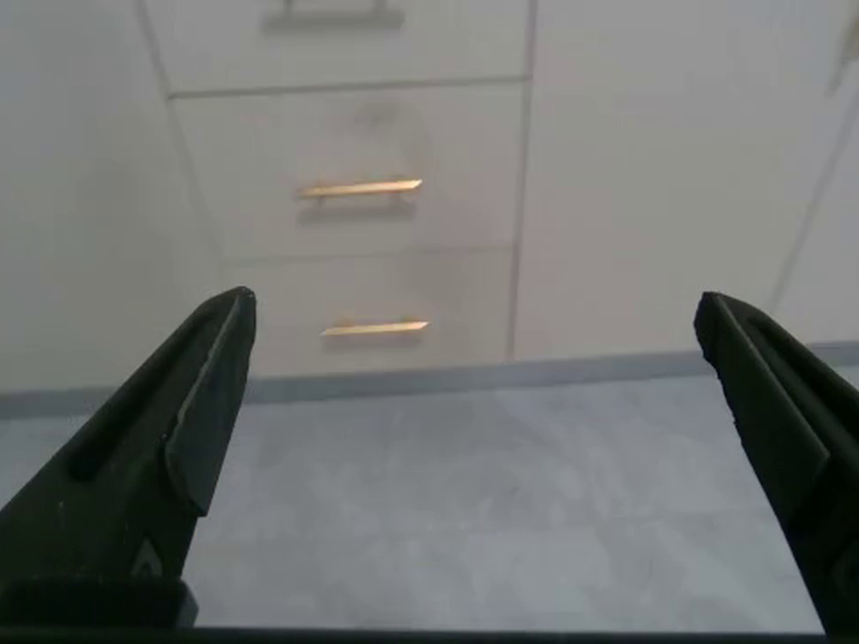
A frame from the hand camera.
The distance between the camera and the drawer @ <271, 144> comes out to 68.2 cm.
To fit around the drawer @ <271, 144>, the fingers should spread 21.1 cm.
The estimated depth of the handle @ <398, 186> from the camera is 71.8 cm.
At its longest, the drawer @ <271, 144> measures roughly 39.1 cm.
